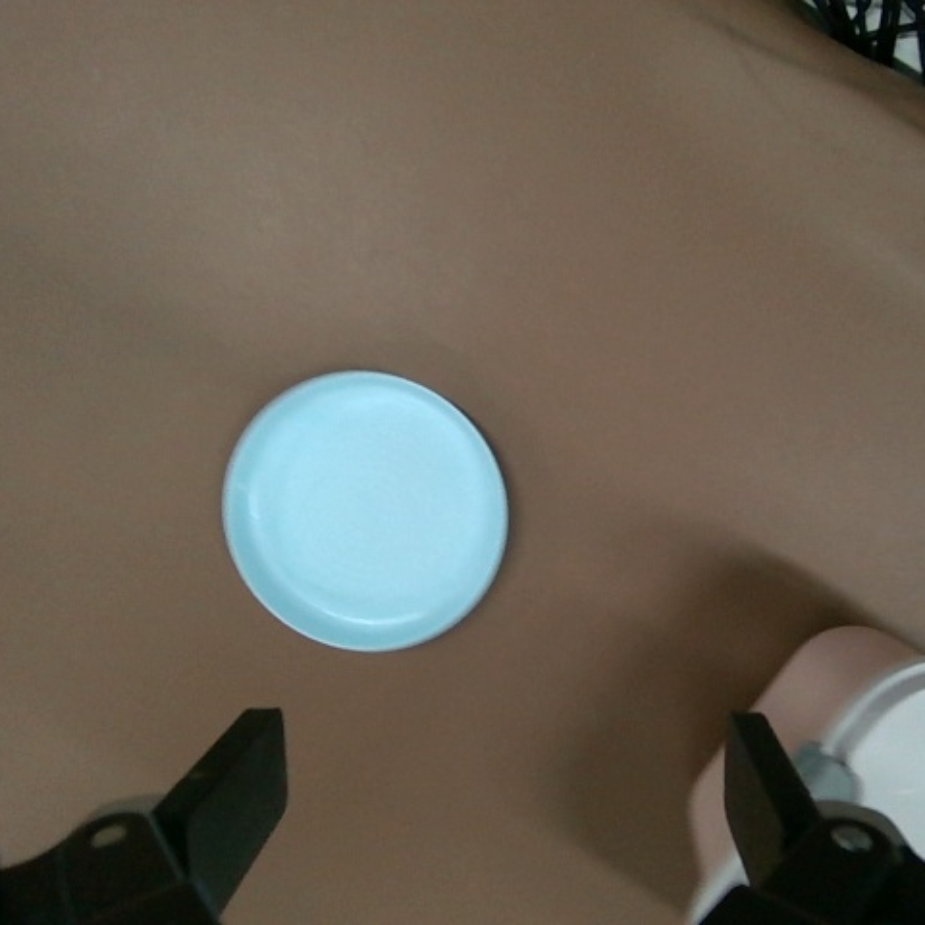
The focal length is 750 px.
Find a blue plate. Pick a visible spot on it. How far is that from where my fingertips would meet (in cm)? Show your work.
Where the fingertips would meet: at (504, 753), depth ≈ 16.4 cm
Blue plate: at (363, 490), depth ≈ 50.4 cm
Ahead = object depth - fingertip depth = 50.4 - 16.4 = 34.0 cm
Right of the fingertips ≈ -11.7 cm
Down from the fingertips ≈ -4.9 cm
Distance = √(ahead² + right² + down²) = √(34.0² + (-11.7)² + (-4.9)²) = 36.3 cm
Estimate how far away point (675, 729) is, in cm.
52.9
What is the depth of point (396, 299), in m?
0.494
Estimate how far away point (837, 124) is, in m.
0.481
